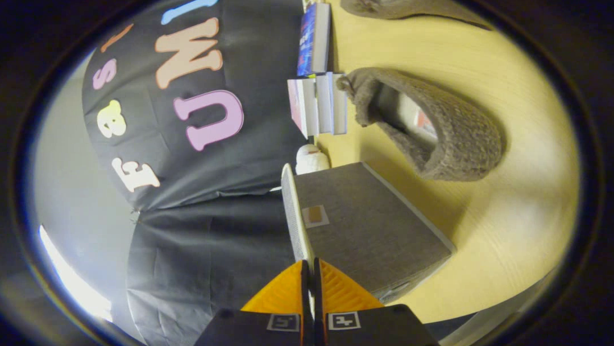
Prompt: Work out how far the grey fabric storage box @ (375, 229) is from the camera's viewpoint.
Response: 19 centimeters

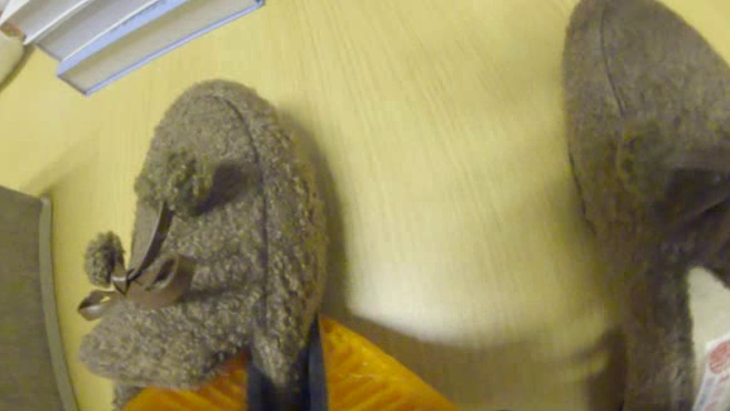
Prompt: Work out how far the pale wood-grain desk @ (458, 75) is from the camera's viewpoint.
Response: 19 centimeters

